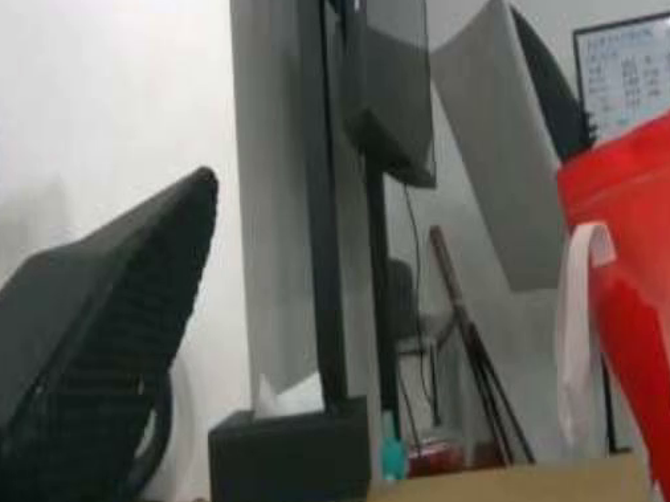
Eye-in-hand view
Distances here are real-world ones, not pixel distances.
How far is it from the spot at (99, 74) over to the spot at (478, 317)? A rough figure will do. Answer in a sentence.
It comes to 2.3 m.

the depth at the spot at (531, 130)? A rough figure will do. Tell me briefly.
Close to 1.8 m.

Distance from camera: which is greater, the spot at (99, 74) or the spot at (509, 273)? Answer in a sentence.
That's the spot at (509, 273).

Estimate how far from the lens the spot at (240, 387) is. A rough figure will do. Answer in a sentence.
The spot at (240, 387) sits about 1.0 m away.

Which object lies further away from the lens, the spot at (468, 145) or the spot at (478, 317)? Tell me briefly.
the spot at (478, 317)

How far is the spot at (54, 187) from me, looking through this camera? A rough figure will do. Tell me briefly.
Around 1.1 m.

